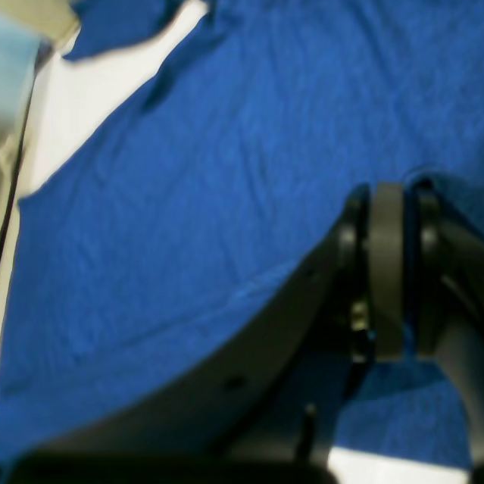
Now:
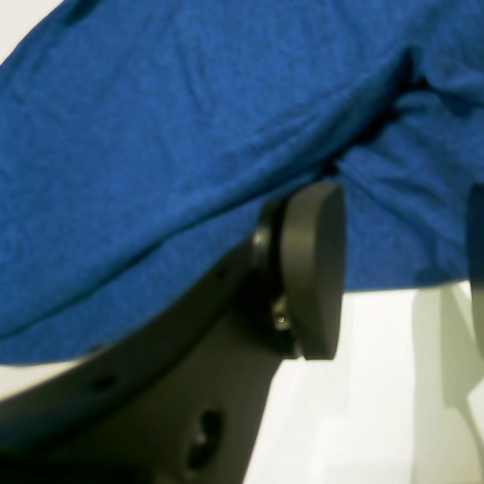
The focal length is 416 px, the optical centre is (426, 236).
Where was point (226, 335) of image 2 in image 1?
on the gripper
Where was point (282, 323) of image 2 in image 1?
on the gripper
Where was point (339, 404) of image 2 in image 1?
out of view
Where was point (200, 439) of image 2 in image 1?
on the gripper
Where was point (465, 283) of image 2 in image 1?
out of view
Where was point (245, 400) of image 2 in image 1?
on the gripper
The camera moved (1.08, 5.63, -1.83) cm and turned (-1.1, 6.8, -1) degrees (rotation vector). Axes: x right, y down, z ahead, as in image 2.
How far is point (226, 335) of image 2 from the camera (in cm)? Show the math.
In image 1: it moves with the camera, so can't triangulate
Depth by eye: about 7.1 cm
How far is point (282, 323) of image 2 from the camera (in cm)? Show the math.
In image 1: it moves with the camera, so can't triangulate
Depth by eye: about 8.7 cm
